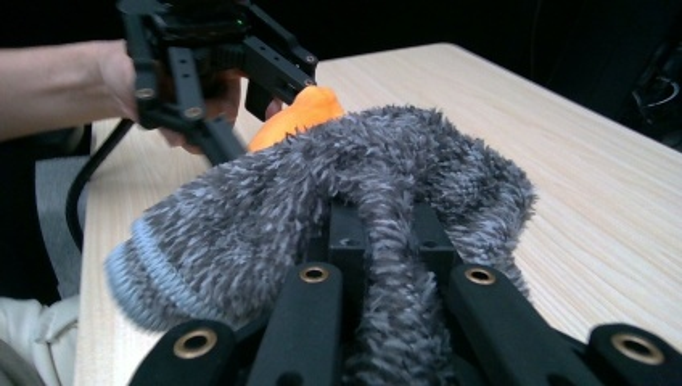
<question>How far does the spot at (16, 266) lie from the point of view of this shot (centimetres)? Roughly is fine. Reply in plain English.</question>
<answer>The photo places the spot at (16, 266) at a depth of 41 cm.</answer>
<question>Estimate the distance that separates the spot at (37, 296) and the spot at (16, 266). [centimetres] Roughly is fine. Reply in plain English.</question>
<answer>The distance of the spot at (37, 296) from the spot at (16, 266) is about 5 cm.</answer>
<question>What's the range from the camera to the spot at (37, 296) (centimetres)? Roughly is fine. Reply in plain English.</question>
<answer>By my estimate, the spot at (37, 296) is 43 cm from the camera.</answer>
<question>The spot at (552, 234) to the spot at (428, 287), how far (centimetres)? Roughly is fine. Reply in plain English.</question>
<answer>Measured in 3D, the distance from the spot at (552, 234) to the spot at (428, 287) is 28 cm.</answer>
<question>Now determine: the spot at (208, 237) or the spot at (552, 234), which is farther from the camera? Reply in plain English.</question>
<answer>Looking at the spot at (208, 237) and the spot at (552, 234), the one further back is the spot at (552, 234).</answer>
